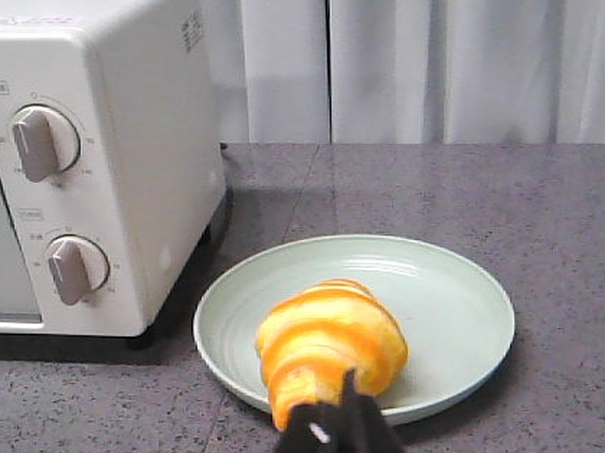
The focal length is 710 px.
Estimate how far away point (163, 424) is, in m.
0.398
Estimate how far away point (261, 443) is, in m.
0.383
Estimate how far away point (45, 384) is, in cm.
43.3
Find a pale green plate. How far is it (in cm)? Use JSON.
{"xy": [450, 307], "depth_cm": 46.9}
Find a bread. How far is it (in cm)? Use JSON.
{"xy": [332, 328], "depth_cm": 36.1}
